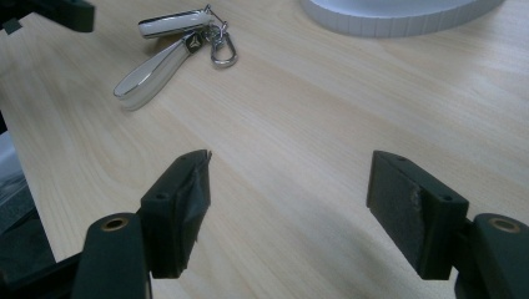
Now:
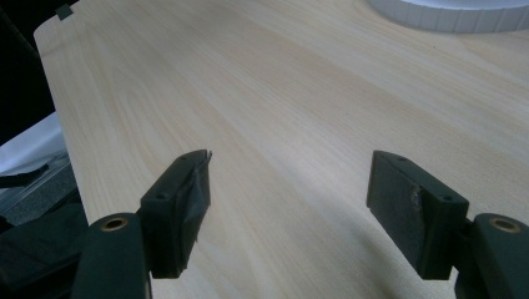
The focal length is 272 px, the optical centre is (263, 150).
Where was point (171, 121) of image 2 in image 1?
[127, 127]
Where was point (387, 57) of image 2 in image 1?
[322, 60]
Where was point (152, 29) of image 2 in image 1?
[107, 41]
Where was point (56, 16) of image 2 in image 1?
[3, 31]
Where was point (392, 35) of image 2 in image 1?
[326, 40]
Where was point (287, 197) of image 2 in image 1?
[237, 186]
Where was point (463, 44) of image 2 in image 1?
[382, 46]
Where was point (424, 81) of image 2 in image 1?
[352, 78]
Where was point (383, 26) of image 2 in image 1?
[318, 33]
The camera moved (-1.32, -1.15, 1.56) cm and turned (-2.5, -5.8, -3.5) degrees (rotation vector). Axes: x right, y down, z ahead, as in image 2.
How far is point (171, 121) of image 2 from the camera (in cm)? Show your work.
Match in image 1: (127, 127)
Lens distortion: small
Corrected for the turn = (127, 127) rotated by (2.5, 5.8, 3.5) degrees = (161, 109)
Parallax in y = 109 − 121 = -12 px
Pixels from centre = 109 − 150 = -41 px
Depth = (focal length × move down − pixels from centre × move ahead) / parallax = (272 × (-1.15) − (-41) × 1.56) / (-12) = (-312.8 − (-63.96)) / (-12) = -248.84 / (-12) = 20.7 cm
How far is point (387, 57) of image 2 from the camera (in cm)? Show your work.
Match in image 1: (322, 60)
Lens distortion: small
Corrected for the turn = (322, 60) rotated by (2.5, 5.8, 3.5) degrees = (359, 49)
Parallax in x = 359 − 387 = -28 px
Pixels from centre = 359 − 263 = 96 px
Depth = (focal length × move right − pixels from centre × move ahead) / parallax = (272 × (-1.32) − 96 × 1.56) / (-28) = (-359.04 − 149.76) / (-28) = -508.8 / (-28) = 18.2 cm
